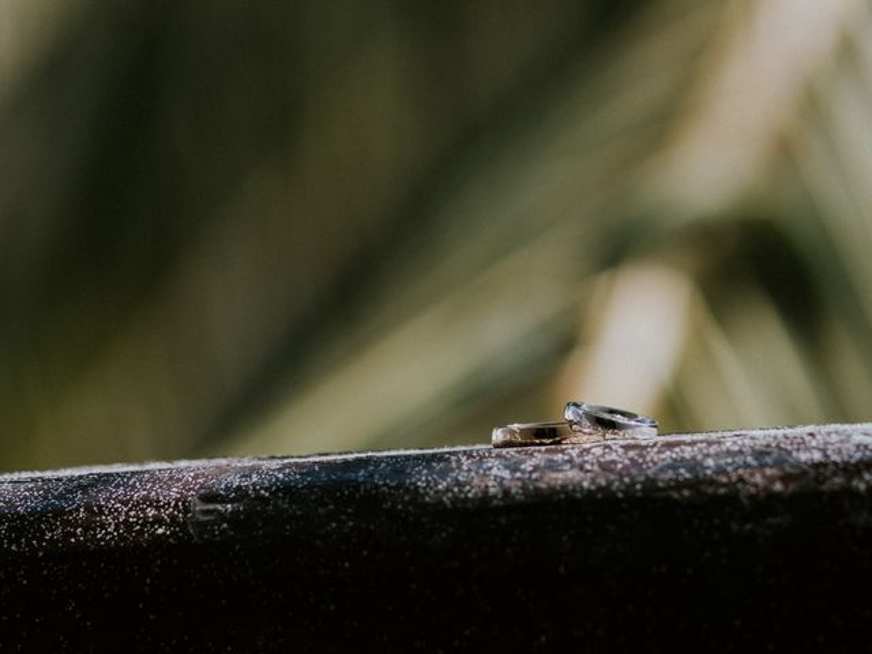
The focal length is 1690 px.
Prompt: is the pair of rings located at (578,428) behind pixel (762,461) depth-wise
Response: Yes.

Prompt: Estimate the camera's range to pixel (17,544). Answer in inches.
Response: 13.6 inches.

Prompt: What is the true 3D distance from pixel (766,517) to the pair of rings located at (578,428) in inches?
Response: 2.9 inches.

